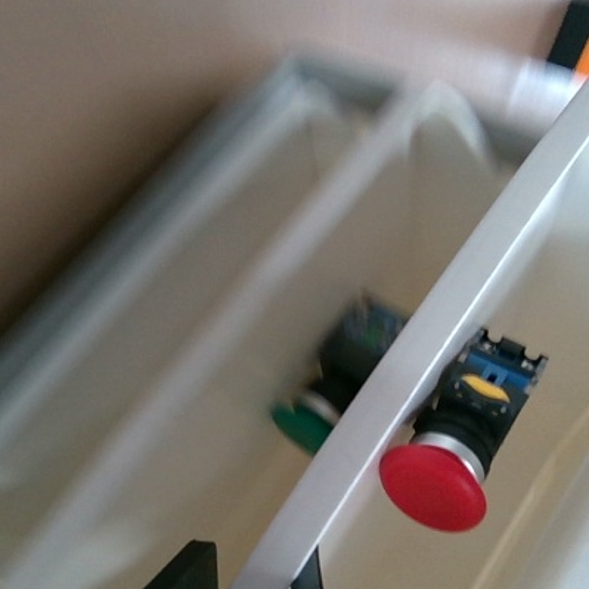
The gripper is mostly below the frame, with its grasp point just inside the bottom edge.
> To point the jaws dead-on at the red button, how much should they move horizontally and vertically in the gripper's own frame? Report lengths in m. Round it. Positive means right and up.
0.06, 0.02
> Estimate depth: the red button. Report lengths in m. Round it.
0.18
